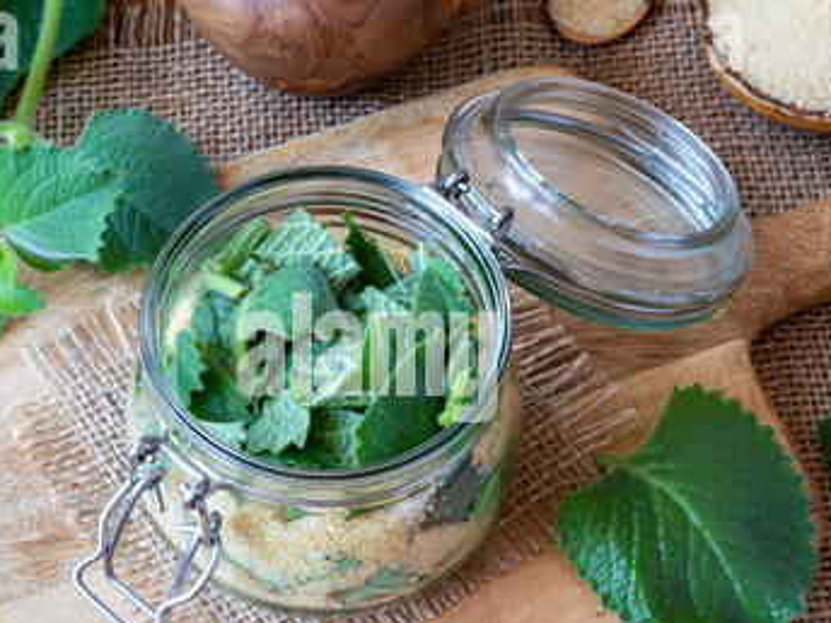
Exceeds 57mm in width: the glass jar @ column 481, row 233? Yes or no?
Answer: yes
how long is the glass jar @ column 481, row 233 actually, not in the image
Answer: I'd put the glass jar @ column 481, row 233 at 204mm.
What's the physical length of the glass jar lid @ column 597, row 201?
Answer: Maybe 95mm.
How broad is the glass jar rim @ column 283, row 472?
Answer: I'd estimate 92mm.
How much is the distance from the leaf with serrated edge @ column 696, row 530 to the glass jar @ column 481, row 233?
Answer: About 107mm apart.
